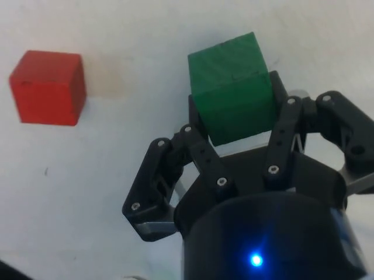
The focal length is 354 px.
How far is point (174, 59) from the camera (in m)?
0.332
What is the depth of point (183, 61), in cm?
33.4
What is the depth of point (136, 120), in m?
0.384
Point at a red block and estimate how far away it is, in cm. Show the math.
Pixel: (48, 87)
Edges: (9, 85), (86, 90)
Size in pixels = √((86 − 9)² + (90 − 85)²) = 77 px
True size ≈ 7.0 cm
Distance from the camera = focal length × true size / size in pixels = 354 × 7.0 / 77 = 32.2 cm
